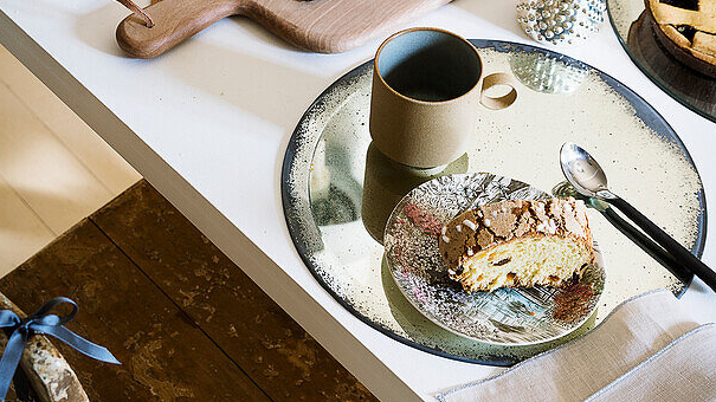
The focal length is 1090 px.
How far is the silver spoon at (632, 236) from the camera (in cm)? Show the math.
Opposite edges: (558, 183), (693, 278)
Physical size across the view ≈ 13.7 cm
Size in pixels = √((693 - 558)² + (278 - 183)²) = 165 px
Depth = focal length · physical size / size in pixels = 1090 · 13.7 / 165 = 90.5 cm
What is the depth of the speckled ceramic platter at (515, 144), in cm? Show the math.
Opposite edges: (281, 202), (704, 202)
Physical size across the view ≈ 37.3 cm
Size in pixels = 704 - 281 = 423 px
Depth = focal length · physical size / size in pixels = 1090 · 37.3 / 423 = 96.1 cm
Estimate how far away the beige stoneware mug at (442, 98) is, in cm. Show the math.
Opposite edges: (370, 97), (516, 97)
Physical size across the view ≈ 12.5 cm
Size in pixels = 516 - 370 = 146 px
Depth = focal length · physical size / size in pixels = 1090 · 12.5 / 146 = 93.3 cm
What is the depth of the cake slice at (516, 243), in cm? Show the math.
Opposite edges: (439, 249), (592, 237)
Physical size across the view ≈ 12.2 cm
Size in pixels = √((592 - 439)² + (249 - 237)²) = 153 px
Depth = focal length · physical size / size in pixels = 1090 · 12.2 / 153 = 86.9 cm
